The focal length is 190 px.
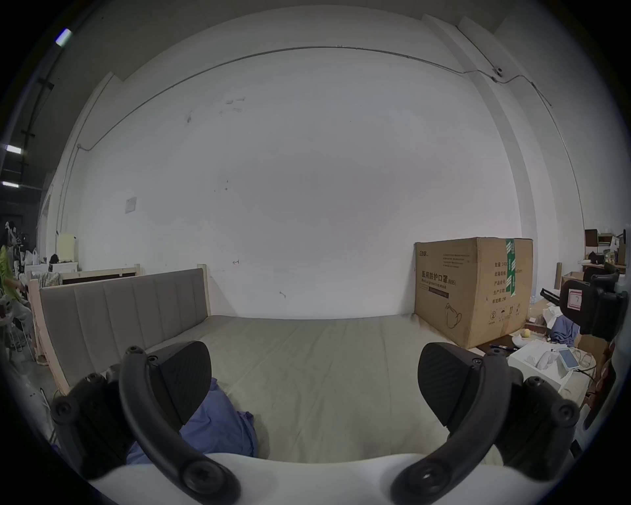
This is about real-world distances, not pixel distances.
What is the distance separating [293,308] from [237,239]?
0.616m

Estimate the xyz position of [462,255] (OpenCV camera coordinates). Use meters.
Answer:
(0.666, 0.012, 0.682)

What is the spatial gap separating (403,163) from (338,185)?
521mm

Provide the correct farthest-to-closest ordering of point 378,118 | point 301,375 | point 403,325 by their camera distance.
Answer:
1. point 378,118
2. point 403,325
3. point 301,375

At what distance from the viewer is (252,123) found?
4.036ft

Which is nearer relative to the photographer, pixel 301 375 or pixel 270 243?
pixel 301 375

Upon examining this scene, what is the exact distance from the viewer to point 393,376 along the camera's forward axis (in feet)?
1.714

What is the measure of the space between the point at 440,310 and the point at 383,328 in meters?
0.340

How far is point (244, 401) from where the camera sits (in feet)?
1.372

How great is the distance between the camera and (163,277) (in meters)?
0.796

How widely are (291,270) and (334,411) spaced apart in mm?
923

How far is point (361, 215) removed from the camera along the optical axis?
119.8 centimetres

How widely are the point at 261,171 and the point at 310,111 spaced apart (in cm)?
63.3

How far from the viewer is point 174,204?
125.3 centimetres

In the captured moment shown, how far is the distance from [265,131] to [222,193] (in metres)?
0.590

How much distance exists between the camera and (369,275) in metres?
1.203

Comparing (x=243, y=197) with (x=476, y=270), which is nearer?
(x=476, y=270)

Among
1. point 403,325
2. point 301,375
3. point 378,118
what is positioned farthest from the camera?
point 378,118

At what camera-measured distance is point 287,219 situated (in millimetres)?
1226

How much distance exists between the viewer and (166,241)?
1.254 metres

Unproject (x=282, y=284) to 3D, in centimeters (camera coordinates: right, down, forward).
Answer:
(-22.5, 21.2, 123.1)

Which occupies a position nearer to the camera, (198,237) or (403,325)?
(403,325)

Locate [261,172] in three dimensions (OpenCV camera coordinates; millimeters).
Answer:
(-390, -581, 1230)
